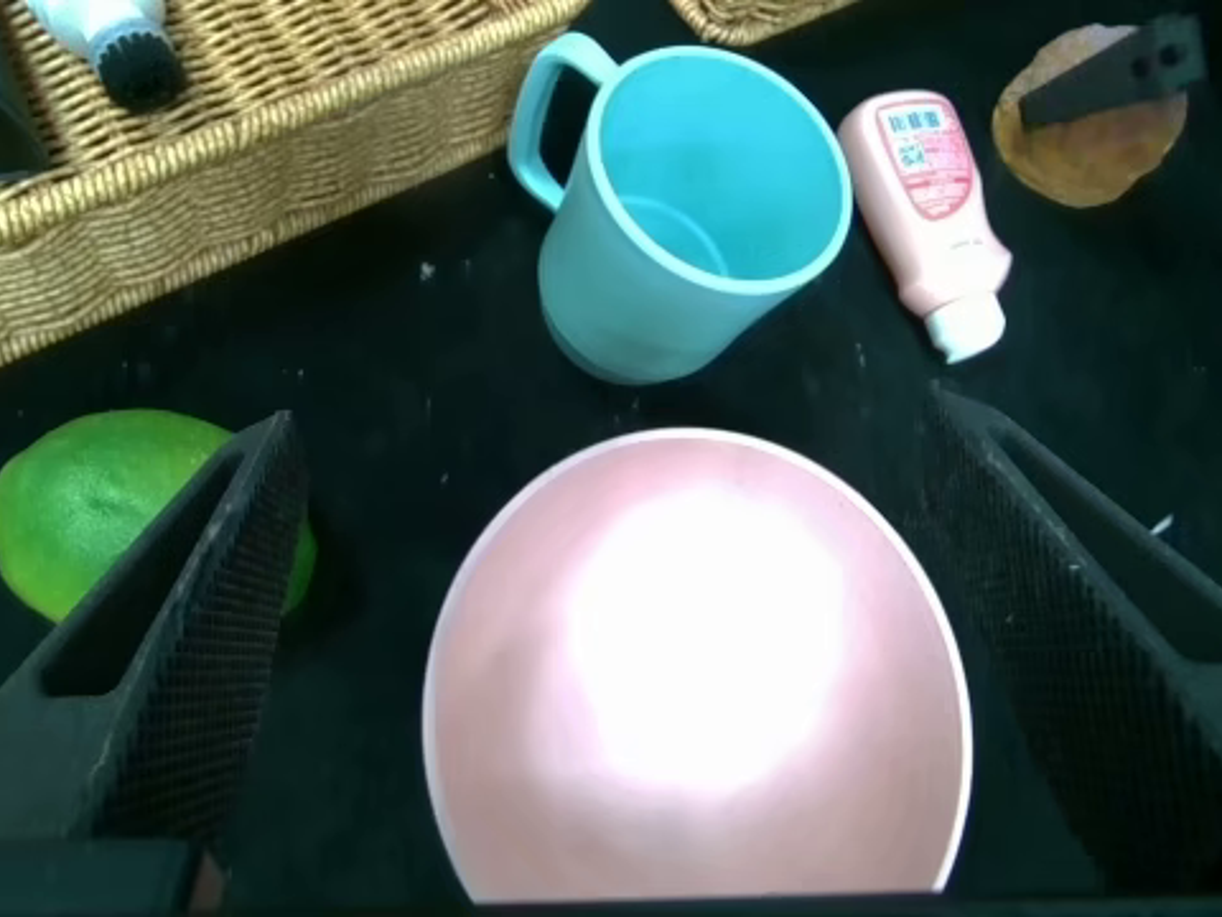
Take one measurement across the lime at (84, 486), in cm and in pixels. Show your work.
Real span: about 5.5 cm
Opposite edges: (2, 577), (155, 410)
Span in pixels = sqrt((155 - 2)^2 + (577 - 410)^2) = 226 px
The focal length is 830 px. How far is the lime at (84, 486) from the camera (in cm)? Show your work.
Distance from the camera = focal length * real span / span in pixels = 830 * 5.5 / 226 = 20.2 cm
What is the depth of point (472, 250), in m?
0.311
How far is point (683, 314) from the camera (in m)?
0.240
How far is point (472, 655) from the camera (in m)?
0.226
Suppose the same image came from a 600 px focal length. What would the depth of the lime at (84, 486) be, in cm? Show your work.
Distance from the camera = focal length * real span / span in pixels = 600 * 5.5 / 226 = 14.6 cm
